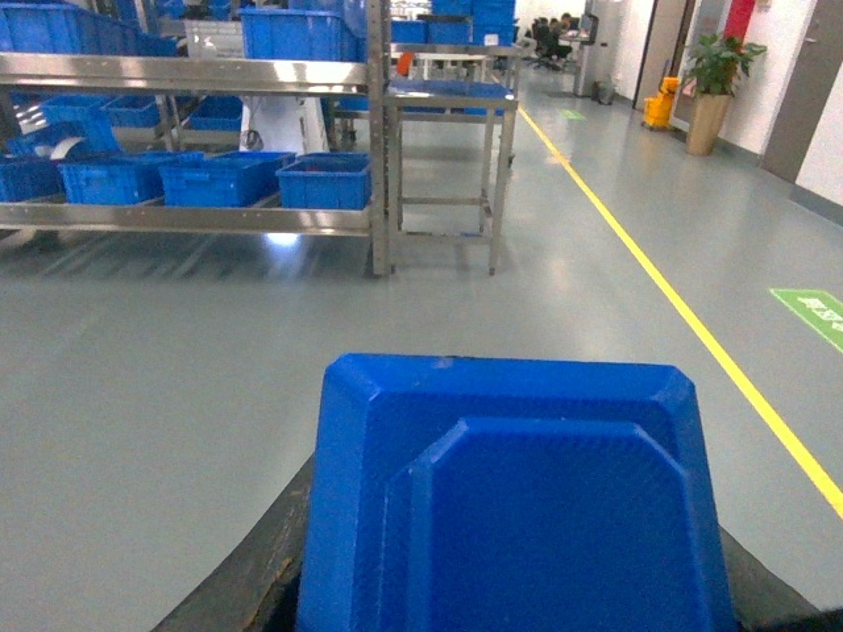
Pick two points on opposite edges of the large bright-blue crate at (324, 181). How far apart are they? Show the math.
Physical span ~ 36.0 cm
Edge pixels: (279, 181), (370, 181)
Span in pixels = 370 - 279 = 91 px
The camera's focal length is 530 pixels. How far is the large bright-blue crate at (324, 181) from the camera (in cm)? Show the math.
Distance from the camera = focal length * physical span / span in pixels = 530 * 36.0 / 91 = 209.7 cm
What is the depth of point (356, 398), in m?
0.062
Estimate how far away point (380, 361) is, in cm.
6.7
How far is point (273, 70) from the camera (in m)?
1.867
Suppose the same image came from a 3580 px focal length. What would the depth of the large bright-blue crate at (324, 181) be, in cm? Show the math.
Distance from the camera = focal length * physical span / span in pixels = 3580 * 36.0 / 91 = 1416.3 cm
